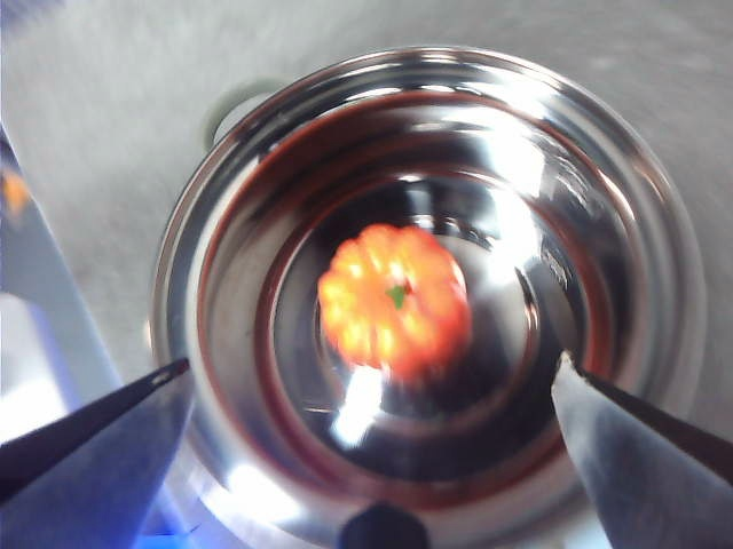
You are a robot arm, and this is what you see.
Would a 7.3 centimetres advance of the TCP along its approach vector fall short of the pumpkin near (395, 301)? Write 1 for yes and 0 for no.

1

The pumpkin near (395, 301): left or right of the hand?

That's right.

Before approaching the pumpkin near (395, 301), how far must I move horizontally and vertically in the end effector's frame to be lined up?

The gripper should go 1.1 centimetres right and 3.8 centimetres down.

